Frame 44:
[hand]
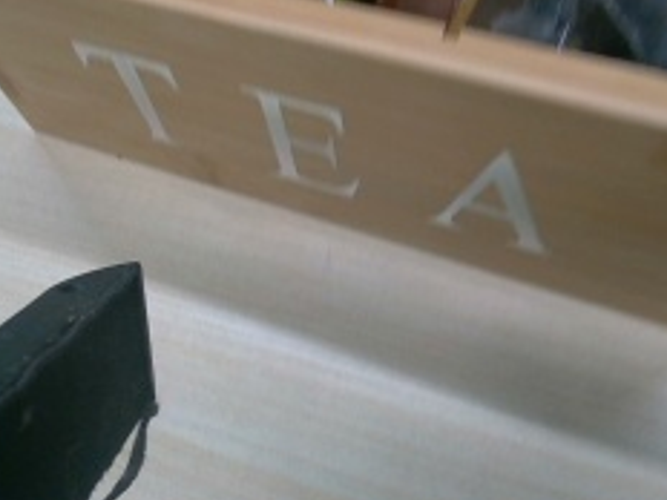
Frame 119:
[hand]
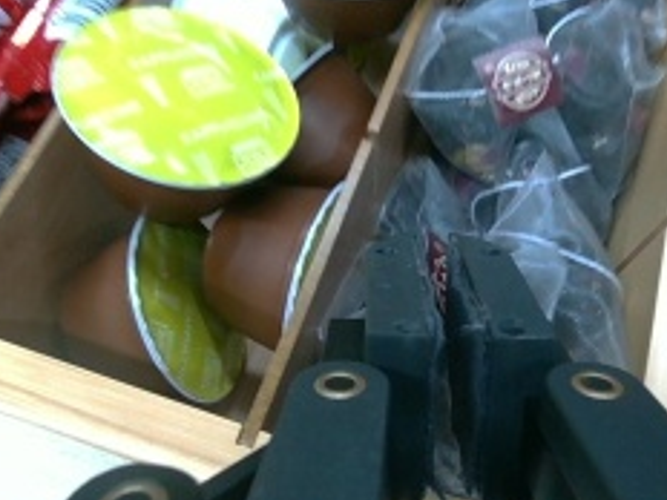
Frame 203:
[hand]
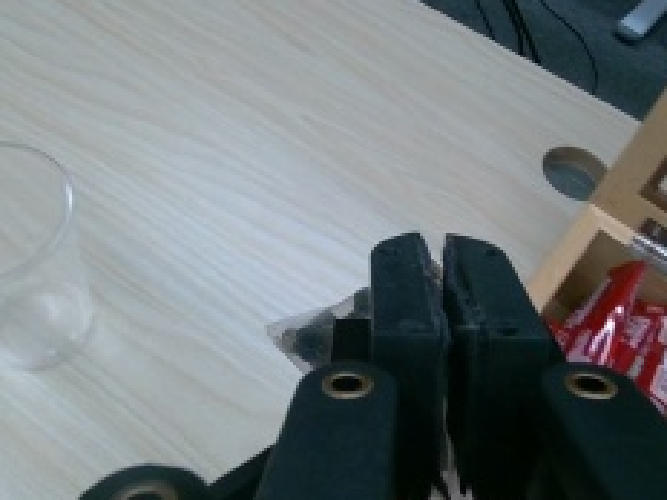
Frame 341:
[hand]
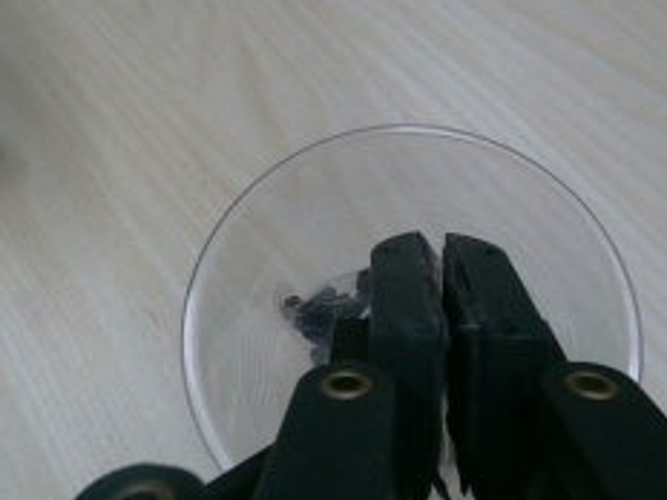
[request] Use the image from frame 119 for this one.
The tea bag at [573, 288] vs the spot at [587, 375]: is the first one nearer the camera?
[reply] No.
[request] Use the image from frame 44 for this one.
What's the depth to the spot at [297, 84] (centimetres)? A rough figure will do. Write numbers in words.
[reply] Fifteen centimetres.
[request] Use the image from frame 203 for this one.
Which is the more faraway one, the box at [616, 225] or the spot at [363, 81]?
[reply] The spot at [363, 81].
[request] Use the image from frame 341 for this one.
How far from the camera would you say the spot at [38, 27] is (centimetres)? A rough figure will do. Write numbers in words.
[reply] Twenty-four centimetres.
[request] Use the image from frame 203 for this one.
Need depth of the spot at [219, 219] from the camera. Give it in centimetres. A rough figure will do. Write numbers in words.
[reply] Thirty-six centimetres.
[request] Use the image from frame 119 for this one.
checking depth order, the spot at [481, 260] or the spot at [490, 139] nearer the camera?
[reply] The spot at [481, 260].
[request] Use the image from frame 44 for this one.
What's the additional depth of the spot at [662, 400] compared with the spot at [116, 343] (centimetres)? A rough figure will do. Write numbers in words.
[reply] Eight centimetres.
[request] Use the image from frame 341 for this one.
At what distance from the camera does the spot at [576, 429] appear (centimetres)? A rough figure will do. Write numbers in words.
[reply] Six centimetres.
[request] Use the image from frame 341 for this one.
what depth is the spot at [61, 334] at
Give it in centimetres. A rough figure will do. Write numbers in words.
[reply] Twenty centimetres.
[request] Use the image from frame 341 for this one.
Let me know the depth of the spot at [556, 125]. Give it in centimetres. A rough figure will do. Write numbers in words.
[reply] Twenty-one centimetres.
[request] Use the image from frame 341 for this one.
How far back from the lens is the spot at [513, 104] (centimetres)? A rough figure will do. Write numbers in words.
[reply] Twenty-two centimetres.
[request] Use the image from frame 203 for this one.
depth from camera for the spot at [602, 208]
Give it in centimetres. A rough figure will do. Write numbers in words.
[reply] Thirty centimetres.
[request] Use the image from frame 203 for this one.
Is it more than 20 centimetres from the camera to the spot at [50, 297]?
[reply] Yes.
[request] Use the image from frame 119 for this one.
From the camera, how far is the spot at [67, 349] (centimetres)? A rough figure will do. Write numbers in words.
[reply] Sixteen centimetres.
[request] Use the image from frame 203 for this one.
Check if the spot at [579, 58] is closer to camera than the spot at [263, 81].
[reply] No.
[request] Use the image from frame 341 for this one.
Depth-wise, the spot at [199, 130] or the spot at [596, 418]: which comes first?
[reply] The spot at [596, 418].
